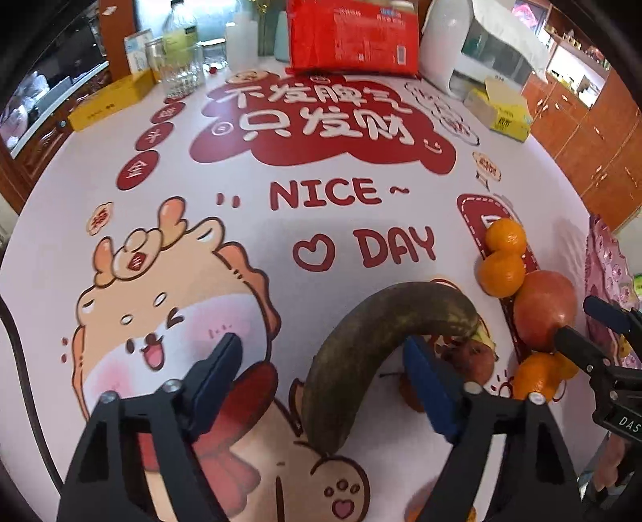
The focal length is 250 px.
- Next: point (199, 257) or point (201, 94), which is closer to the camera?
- point (199, 257)
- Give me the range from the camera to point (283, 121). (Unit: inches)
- 9.6 in or so.
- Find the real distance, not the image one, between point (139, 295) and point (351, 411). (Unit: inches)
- Around 6.2 in.
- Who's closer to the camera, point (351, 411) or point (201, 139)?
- The closer one is point (351, 411).
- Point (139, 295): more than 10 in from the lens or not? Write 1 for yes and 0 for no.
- 0
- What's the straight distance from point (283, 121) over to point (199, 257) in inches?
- Just about 7.4 in.
